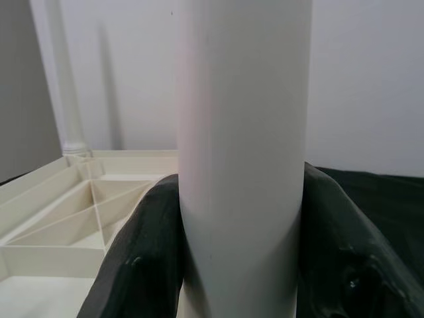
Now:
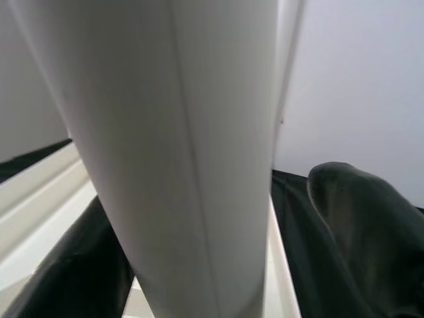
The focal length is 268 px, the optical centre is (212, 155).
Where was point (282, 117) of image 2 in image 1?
hidden
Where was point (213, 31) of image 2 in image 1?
out of view
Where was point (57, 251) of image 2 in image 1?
on the gripper
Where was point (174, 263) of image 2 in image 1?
out of view
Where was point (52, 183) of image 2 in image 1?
[31, 186]
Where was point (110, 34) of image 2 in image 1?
out of view
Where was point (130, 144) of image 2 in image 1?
out of view
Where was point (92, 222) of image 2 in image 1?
on the gripper
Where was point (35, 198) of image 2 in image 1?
[13, 197]
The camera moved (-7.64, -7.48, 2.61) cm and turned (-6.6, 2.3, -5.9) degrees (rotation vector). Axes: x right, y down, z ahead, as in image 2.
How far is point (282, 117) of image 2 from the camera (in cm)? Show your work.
Same point in image 1: hidden, so can't triangulate
Depth: about 49.6 cm
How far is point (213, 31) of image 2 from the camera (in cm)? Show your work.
Same point in image 1: out of view, so can't triangulate
Depth: about 4.4 cm
